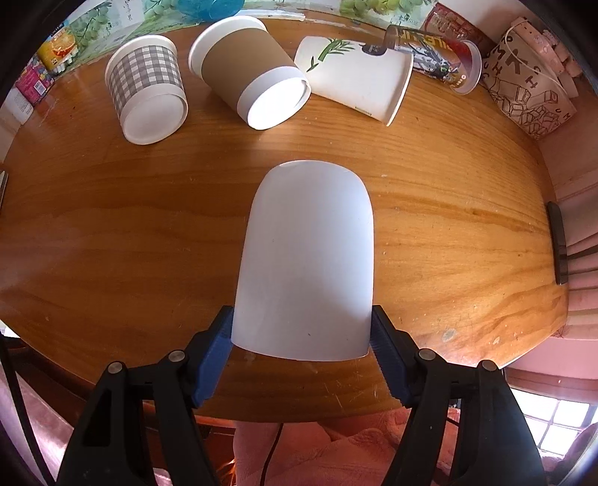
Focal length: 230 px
Relative to the camera, is the point at (x=235, y=183) farther off than the point at (x=363, y=265)?
Yes
Range to the point at (x=365, y=420)?
13.0 cm
Order the point at (x=242, y=246) and the point at (x=327, y=122) by distance to the camera: which is closest?
The point at (x=242, y=246)
Would the point at (x=299, y=80) be more than 5.2 cm from the camera in this shot?
Yes
What distance is the point at (x=347, y=141) from the camera at?
16.6 cm
